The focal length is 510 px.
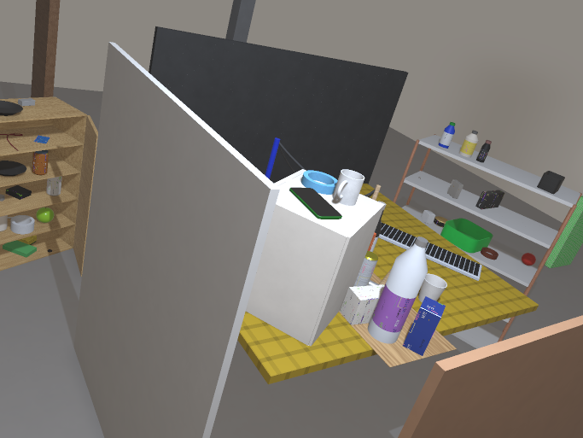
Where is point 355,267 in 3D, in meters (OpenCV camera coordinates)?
(0.179, 0.136, 1.437)

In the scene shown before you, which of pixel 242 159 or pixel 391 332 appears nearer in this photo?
pixel 242 159

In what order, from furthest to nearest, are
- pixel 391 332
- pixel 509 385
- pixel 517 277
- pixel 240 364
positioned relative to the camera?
pixel 517 277, pixel 240 364, pixel 391 332, pixel 509 385

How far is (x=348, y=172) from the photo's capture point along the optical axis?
4.538 ft

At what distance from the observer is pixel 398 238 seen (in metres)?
2.036

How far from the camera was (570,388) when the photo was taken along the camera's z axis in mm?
1243

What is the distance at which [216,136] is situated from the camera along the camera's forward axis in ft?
3.481

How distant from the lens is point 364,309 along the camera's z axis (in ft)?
4.739

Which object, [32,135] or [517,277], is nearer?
[32,135]

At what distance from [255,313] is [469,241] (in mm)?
1800

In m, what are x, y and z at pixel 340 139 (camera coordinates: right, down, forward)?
(0.221, -0.360, 2.315)

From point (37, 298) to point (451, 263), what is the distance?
180.8 cm

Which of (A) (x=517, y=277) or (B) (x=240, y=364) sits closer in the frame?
(B) (x=240, y=364)

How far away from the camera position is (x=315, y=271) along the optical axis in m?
1.249

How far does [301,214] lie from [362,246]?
246mm

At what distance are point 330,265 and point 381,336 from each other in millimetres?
325

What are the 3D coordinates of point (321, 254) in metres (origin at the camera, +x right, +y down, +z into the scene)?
(0.072, 0.084, 1.228)

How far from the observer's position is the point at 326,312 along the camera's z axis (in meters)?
1.323

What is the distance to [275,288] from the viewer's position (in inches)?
51.83

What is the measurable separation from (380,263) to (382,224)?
0.307 meters

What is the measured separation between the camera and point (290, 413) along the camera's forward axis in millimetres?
2127

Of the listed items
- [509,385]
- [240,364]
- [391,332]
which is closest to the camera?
[509,385]

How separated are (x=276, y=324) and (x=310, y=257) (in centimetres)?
22.7
